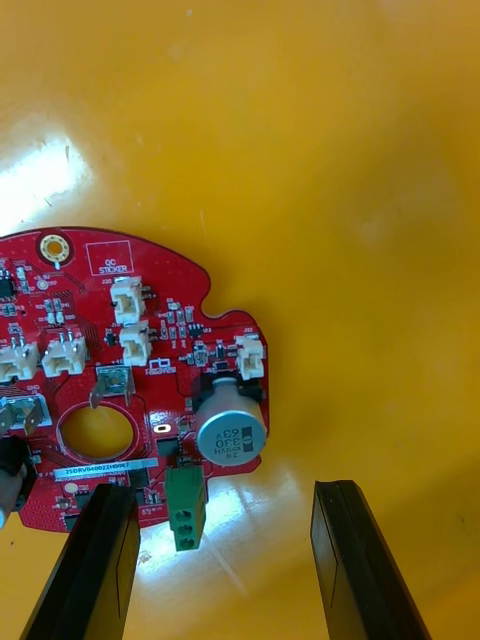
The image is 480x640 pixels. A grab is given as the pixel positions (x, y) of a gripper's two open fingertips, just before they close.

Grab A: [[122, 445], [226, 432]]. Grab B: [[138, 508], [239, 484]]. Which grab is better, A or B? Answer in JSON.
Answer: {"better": "B", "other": "misses"}

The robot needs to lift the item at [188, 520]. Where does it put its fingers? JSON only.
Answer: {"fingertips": [[130, 504], [244, 490]]}

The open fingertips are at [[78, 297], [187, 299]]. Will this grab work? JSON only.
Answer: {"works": true}

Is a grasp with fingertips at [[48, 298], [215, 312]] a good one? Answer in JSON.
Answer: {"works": true}

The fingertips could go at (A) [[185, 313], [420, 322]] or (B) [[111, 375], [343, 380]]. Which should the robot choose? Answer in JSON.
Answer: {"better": "B", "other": "misses"}

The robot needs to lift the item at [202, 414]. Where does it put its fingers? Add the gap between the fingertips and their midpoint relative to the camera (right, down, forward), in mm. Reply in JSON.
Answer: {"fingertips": [[145, 403], [309, 380]], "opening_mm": 41, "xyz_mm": [0, 20, 97]}

